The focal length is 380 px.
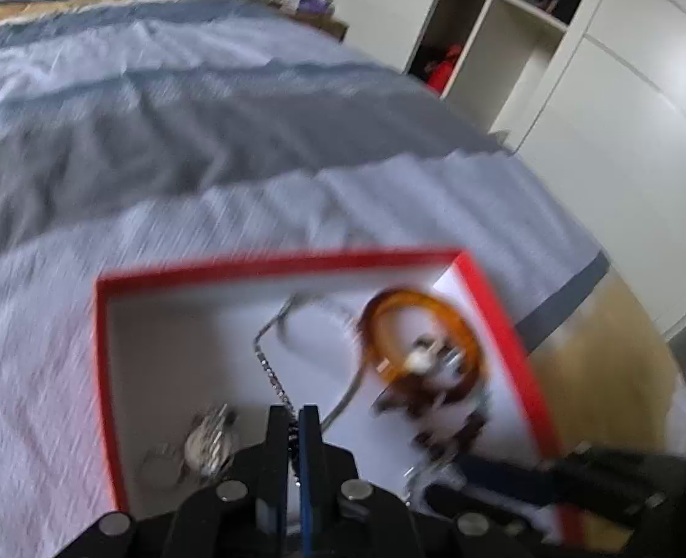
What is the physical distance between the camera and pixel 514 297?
0.271 meters

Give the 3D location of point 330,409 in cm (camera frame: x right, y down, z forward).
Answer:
(-0.5, 6.2, 17.3)

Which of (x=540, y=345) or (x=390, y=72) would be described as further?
(x=390, y=72)

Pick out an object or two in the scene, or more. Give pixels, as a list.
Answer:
- thin silver chain (271, 371)
- dark bead bracelet (446, 413)

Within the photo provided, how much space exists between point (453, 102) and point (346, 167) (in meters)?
1.288

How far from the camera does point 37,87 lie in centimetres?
28.7

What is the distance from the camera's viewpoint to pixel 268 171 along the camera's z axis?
271 mm

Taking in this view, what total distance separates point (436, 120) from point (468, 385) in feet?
1.262

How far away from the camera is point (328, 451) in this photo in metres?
0.096

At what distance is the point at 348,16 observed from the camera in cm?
141.2

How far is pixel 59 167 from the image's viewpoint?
0.696ft

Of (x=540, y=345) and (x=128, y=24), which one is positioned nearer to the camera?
(x=540, y=345)

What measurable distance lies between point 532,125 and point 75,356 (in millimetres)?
1263

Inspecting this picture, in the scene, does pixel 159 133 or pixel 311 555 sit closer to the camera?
pixel 311 555

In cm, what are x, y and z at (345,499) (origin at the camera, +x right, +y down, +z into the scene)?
(0.2, 4.9, 7.4)

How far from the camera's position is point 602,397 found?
0.240m

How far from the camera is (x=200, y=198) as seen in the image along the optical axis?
22.8 cm

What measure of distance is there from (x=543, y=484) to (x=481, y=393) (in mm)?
78
